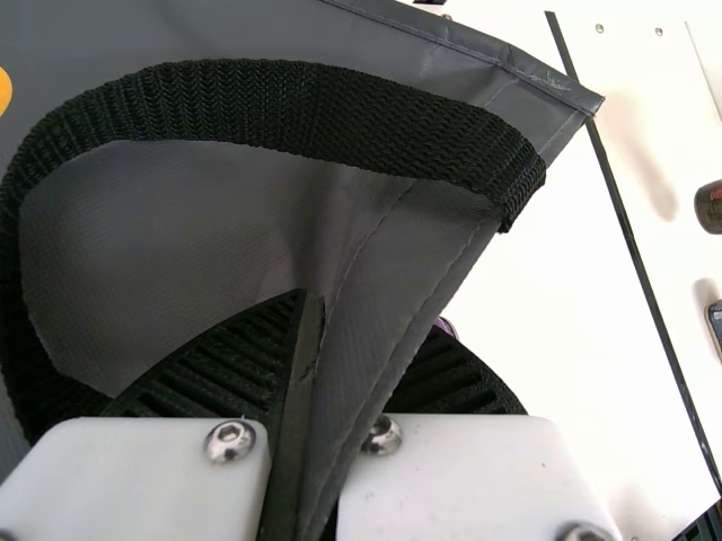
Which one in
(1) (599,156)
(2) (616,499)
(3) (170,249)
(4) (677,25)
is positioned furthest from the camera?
(4) (677,25)

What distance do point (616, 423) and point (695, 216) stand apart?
1.040ft

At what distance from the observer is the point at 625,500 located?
1.421 ft

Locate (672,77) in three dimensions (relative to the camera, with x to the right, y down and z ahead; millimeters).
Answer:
(445, -266, 621)

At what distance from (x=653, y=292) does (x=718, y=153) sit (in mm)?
285

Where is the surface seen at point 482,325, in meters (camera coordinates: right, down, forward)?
(0.111, 0.057, 0.403)

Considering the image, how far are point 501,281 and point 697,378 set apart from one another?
0.304 metres

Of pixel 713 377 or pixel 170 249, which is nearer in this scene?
pixel 170 249

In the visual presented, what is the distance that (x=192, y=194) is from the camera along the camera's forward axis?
0.700ft

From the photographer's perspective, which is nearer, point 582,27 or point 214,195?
point 214,195

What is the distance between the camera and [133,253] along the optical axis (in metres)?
0.202

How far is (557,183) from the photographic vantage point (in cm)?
48.2

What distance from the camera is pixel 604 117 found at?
537mm

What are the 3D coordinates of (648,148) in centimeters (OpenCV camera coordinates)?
(37.1, -14.9, 56.2)

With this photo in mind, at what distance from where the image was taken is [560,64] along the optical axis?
1.714 feet

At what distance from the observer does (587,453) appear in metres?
0.425

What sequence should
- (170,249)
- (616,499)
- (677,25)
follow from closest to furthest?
(170,249)
(616,499)
(677,25)

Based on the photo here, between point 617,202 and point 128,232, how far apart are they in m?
0.522

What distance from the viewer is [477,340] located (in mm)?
398

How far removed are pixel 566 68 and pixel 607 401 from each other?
0.386m

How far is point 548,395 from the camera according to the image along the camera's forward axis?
1.375ft

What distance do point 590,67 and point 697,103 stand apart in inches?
8.76
